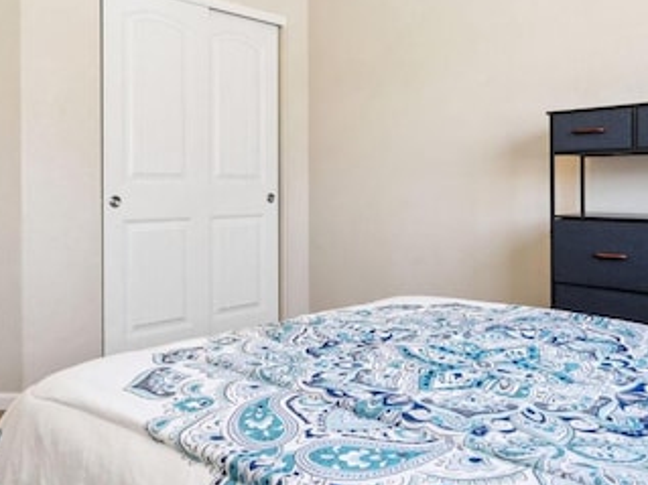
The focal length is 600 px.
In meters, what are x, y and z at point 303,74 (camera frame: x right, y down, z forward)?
(-0.13, -1.15, 4.03)

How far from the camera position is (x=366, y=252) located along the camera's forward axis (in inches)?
147

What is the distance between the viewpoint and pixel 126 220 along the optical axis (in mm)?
3260

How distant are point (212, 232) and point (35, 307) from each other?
41.4 inches

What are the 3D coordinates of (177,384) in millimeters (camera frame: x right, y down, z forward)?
(-252, 244, 1087)

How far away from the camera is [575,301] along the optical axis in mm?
2386

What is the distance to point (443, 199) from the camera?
10.8ft

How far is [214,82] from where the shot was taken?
359 centimetres

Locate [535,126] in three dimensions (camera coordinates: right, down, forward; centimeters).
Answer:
(104, -57, 286)

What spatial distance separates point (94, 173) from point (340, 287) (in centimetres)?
164

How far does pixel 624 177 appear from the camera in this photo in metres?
2.58

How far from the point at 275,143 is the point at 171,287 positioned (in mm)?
1168

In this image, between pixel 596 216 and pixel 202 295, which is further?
pixel 202 295

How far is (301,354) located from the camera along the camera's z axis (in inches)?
51.0

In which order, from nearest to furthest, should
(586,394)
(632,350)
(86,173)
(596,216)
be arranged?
(586,394) → (632,350) → (596,216) → (86,173)

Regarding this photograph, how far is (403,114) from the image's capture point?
11.4ft

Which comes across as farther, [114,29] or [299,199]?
[299,199]

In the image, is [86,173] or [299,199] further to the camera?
[299,199]

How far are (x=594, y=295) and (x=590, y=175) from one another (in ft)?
2.15

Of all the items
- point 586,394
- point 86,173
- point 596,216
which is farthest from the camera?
point 86,173

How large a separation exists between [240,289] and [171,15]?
167 centimetres

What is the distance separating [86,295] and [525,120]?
2374 millimetres

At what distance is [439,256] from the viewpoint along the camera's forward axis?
3.33m
